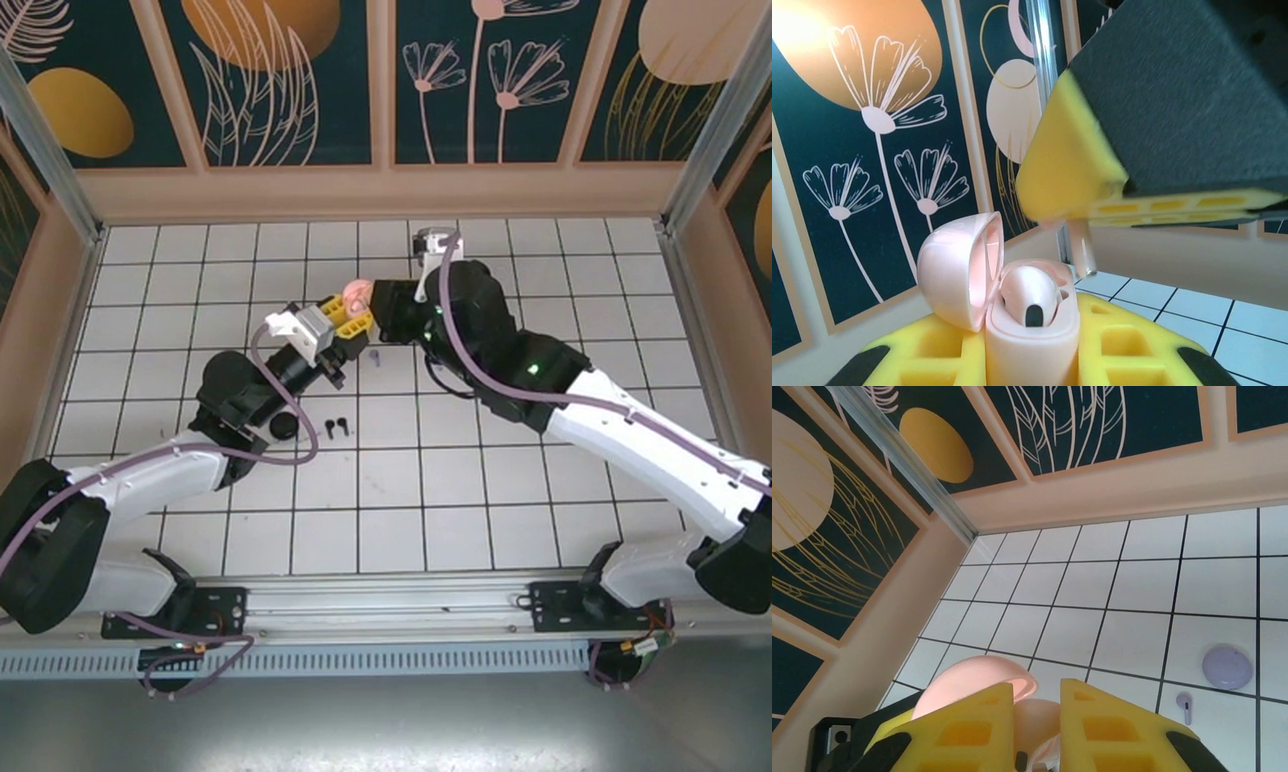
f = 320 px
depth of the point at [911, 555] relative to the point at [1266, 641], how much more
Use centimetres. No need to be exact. Approx. 38cm
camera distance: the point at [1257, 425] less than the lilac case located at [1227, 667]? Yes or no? No
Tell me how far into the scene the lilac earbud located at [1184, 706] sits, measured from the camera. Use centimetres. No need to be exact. Approx. 37cm
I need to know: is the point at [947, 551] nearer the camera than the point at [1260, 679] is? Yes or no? No
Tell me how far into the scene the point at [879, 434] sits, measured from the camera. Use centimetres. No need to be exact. Approx. 67cm
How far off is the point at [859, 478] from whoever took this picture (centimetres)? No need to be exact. Approx. 66cm
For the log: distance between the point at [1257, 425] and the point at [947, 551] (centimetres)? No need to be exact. Approx. 68cm
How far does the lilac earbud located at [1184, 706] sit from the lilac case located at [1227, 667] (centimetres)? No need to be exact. Approx. 7cm
